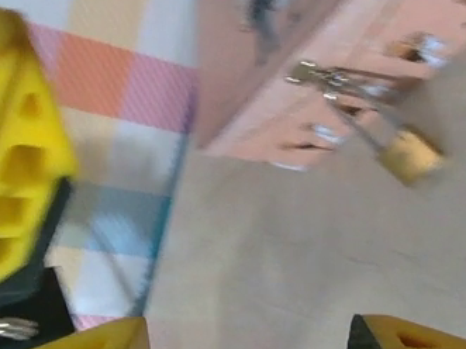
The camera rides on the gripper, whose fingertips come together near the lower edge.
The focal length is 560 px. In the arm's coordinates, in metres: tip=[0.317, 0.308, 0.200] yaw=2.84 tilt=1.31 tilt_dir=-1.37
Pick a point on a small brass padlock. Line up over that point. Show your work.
Small brass padlock: at (408, 152)
Going straight down, the gripper lands: right of the image
Offset right in the image ≈ -0.101 m
Offset up in the image ≈ 0.134 m
Image right, in the arm's axes = (cos(yaw), sin(yaw)) = (cos(2.84), sin(2.84)) = (-0.955, 0.297)
Image up, in the arm's axes = (-sin(yaw), cos(yaw)) = (-0.297, -0.955)
Move = offset right × image right + offset up × image up = -0.101 × (-0.955, 0.297) + 0.134 × (-0.297, -0.955) = (0.057, -0.158) m
Target = tip + move = (0.317, 0.308) + (0.057, -0.158) = (0.374, 0.150) m
Length of the move = √(0.057² + (-0.158)²) = 0.168 m
Lined up already (within 0.02 m)? 0.168 ≥ 0.02, so no
